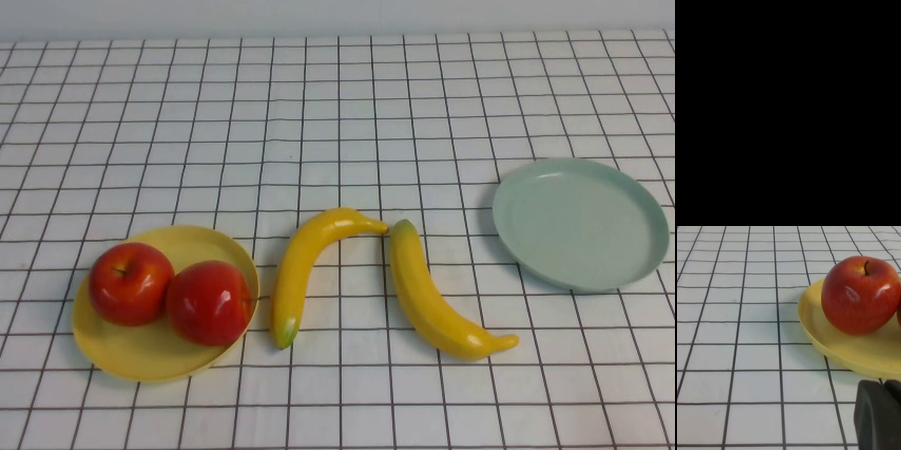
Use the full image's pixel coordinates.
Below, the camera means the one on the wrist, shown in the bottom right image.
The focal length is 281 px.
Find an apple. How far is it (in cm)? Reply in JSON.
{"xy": [861, 293], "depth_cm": 26.6}
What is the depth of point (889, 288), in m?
0.27
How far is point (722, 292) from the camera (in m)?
0.39
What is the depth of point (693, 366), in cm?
28.7
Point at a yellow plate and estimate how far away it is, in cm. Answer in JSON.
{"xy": [847, 349], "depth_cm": 30.0}
